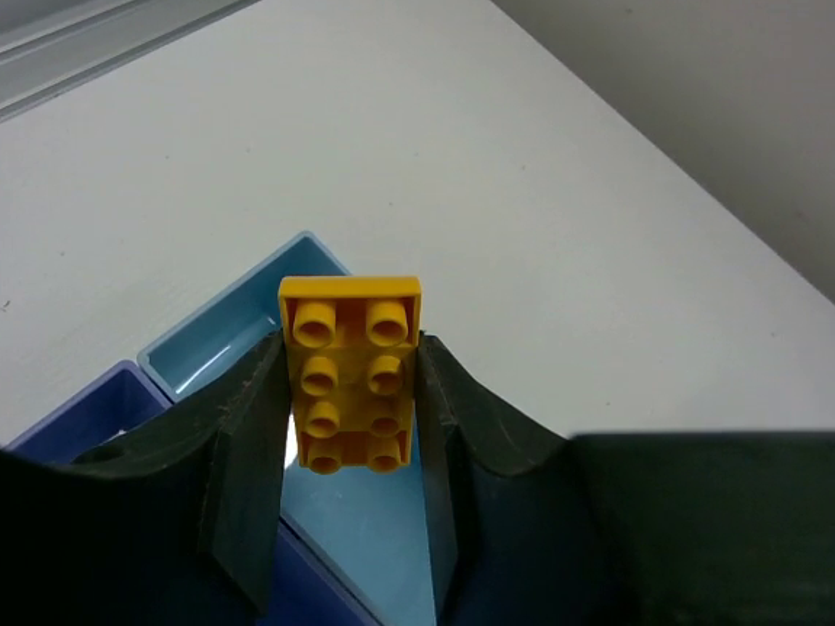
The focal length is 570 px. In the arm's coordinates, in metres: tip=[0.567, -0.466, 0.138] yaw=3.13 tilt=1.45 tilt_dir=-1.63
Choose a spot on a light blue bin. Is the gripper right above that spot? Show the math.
Light blue bin: pixel (359, 516)
Going straight down, the gripper lands at: (352, 348)
Offset right in the image ~ 0.036 m
Offset up in the image ~ -0.022 m
Image right, in the arm's axes = (cos(yaw), sin(yaw)) = (cos(3.13), sin(3.13)) = (-1.000, 0.012)
Image up, in the arm's axes = (-sin(yaw), cos(yaw)) = (-0.012, -1.000)
Move = offset right * image right + offset up * image up = 0.036 * (-1.000, 0.012) + (-0.022) * (-0.012, -1.000) = (-0.036, 0.022) m
New position = tip + move = (0.567, -0.466) + (-0.036, 0.022) = (0.531, -0.444) m
Distance to move = sqrt((-0.036)**2 + 0.022**2) = 0.042 m
Lined up (within 0.02 m)? 0.042 >= 0.02, so no
